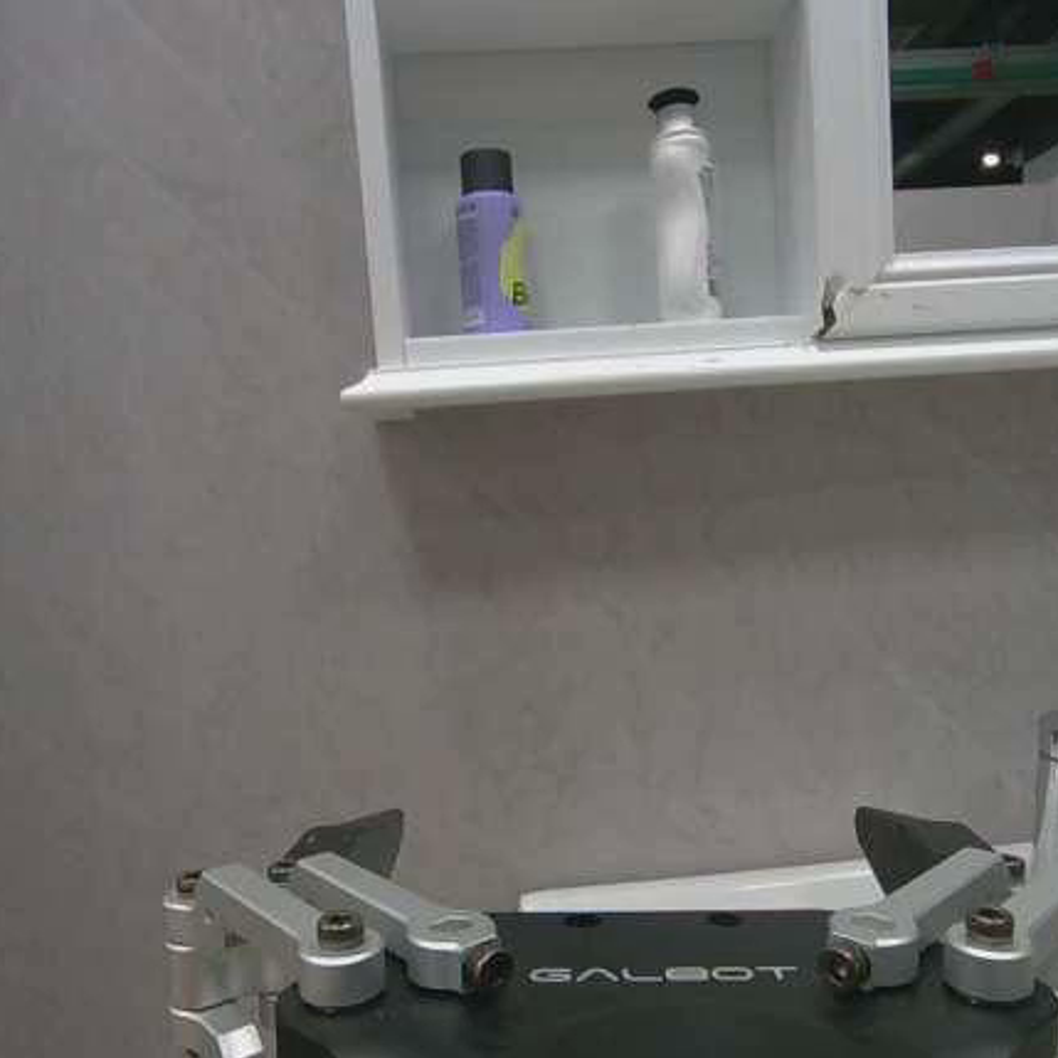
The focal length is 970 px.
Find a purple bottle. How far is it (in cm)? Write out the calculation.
Location: (492, 252)
Opposite edges: (484, 148), (498, 332)
Span in the image = √((498 − 484)² + (332 − 148)²) = 185 px
Actual span ≈ 11.7 cm
Distance from the camera = focal length × actual span ÷ span in the image = 970 × 11.7 ÷ 185 = 61.3 cm
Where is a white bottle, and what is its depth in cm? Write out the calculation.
Location: (679, 161)
Opposite edges: (678, 87), (690, 318)
Span in the image = √((690 − 678)² + (318 − 87)²) = 231 px
Actual span ≈ 14.5 cm
Distance from the camera = focal length × actual span ÷ span in the image = 970 × 14.5 ÷ 231 = 60.9 cm
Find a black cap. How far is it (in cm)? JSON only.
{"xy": [487, 166], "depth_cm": 61.0}
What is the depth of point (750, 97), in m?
0.671
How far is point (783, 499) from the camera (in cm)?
71.2
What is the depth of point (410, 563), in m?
0.704
